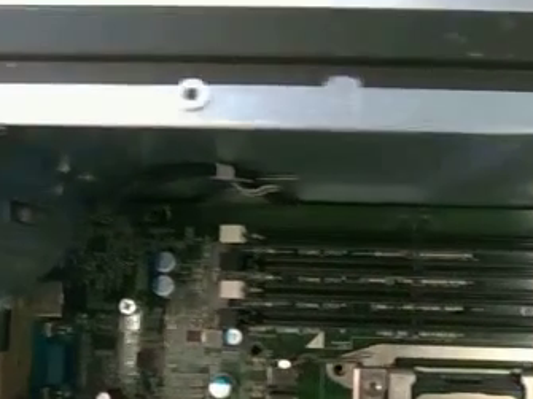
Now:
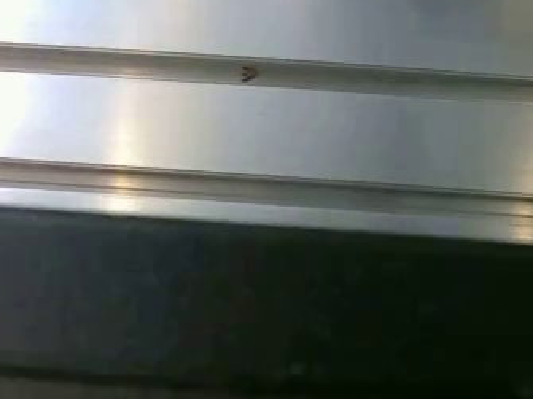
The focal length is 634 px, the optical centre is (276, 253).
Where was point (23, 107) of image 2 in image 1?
hidden
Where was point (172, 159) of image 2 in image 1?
hidden
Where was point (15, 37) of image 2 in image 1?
[229, 0]
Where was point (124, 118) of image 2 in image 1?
hidden
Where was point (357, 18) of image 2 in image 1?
out of view
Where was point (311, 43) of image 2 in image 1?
out of view
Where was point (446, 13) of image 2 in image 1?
out of view
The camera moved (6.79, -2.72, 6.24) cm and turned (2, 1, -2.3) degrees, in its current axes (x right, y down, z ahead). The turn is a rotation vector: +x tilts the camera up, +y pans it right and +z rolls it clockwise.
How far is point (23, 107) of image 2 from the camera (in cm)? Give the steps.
Same point in image 1: hidden, so can't triangulate
Depth by eye ≈ 21.1 cm
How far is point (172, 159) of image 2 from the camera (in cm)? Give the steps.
Same point in image 1: hidden, so can't triangulate
Depth by eye ≈ 21.0 cm
